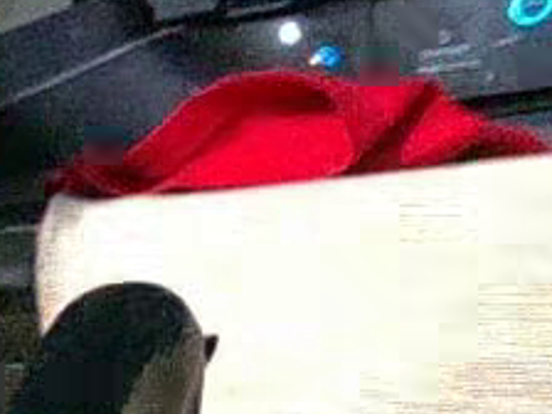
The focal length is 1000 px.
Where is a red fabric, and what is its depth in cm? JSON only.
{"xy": [274, 124], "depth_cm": 31.8}
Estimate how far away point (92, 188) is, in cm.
34.2
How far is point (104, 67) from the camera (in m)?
0.606
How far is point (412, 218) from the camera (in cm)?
28.4
